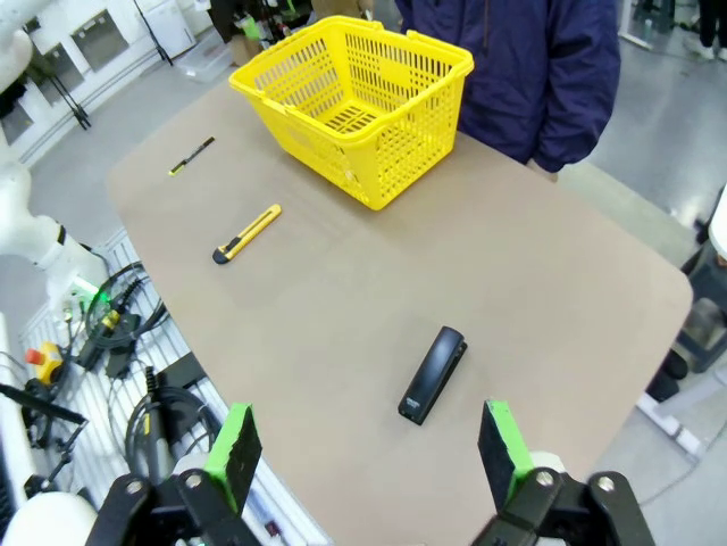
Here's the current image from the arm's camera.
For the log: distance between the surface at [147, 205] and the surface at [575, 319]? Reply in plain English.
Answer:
Straight-line distance, the surface at [147, 205] to the surface at [575, 319]: 84.2 cm.
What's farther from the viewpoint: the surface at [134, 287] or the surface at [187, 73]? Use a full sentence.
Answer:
Comparing the surface at [134, 287] with the surface at [187, 73], the object at greater depth is the surface at [187, 73].
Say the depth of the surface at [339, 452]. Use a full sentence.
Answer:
The distance from the camera to the surface at [339, 452] is 47.8 cm.
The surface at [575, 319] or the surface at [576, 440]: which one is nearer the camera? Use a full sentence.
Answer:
In the comparison between the surface at [575, 319] and the surface at [576, 440], the closer to the camera is the surface at [576, 440].
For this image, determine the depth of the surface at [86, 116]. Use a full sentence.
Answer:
Judging by eye, the surface at [86, 116] is 313.2 cm from the camera.
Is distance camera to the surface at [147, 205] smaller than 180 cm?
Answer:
yes
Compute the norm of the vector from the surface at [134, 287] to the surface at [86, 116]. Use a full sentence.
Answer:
The surface at [134, 287] and the surface at [86, 116] sit about 351.3 cm from each other.
